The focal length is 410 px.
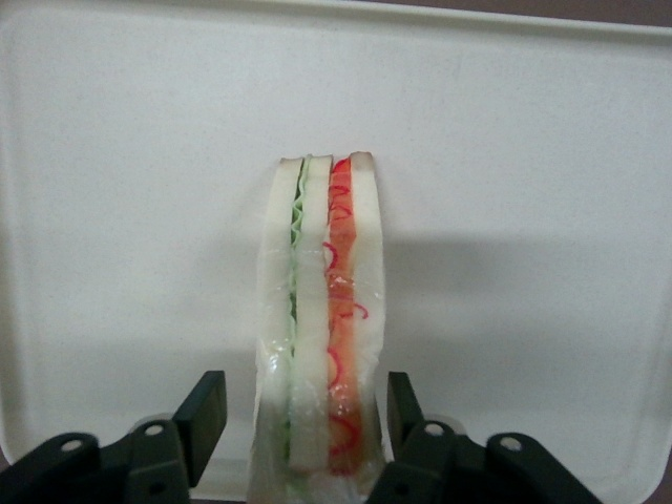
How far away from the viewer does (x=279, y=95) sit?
19.9 centimetres

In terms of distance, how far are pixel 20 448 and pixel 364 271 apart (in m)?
0.232

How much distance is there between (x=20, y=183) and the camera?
206 millimetres

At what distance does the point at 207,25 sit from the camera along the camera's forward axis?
7.57 inches

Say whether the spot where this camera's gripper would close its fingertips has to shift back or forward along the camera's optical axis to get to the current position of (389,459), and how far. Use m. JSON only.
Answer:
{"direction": "back", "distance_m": 0.020}

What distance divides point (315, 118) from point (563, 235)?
14.3cm

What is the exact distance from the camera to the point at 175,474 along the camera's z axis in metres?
0.089

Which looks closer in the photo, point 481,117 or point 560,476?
point 560,476

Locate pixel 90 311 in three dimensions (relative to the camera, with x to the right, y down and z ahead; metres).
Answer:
(-0.136, 0.029, 0.222)

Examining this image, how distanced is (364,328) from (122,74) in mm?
169

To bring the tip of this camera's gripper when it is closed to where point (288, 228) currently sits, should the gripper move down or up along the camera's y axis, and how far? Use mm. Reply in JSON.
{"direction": "up", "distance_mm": 65}

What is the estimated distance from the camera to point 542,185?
0.687ft

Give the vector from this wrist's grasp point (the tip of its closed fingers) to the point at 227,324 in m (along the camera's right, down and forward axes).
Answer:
(-0.049, -0.015, 0.061)

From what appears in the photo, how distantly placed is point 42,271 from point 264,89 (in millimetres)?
152

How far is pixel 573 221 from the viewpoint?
0.701 ft

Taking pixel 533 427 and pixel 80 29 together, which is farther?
pixel 533 427

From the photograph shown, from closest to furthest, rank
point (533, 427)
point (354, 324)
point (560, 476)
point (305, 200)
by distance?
point (560, 476)
point (354, 324)
point (305, 200)
point (533, 427)

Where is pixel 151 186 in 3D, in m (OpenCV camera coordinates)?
(-0.096, -0.036, 0.208)

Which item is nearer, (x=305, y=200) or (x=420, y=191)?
(x=305, y=200)

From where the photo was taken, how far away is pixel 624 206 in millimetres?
212

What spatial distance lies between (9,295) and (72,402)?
0.069m

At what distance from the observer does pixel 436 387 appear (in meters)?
0.231

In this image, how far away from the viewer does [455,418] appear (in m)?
0.236

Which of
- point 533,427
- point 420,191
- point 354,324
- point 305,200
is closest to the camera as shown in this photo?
point 354,324

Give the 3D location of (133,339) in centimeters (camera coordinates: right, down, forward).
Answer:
(-11.4, 4.6, 22.5)

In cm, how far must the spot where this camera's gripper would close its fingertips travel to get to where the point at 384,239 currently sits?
8.7

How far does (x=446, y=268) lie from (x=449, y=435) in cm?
11.7
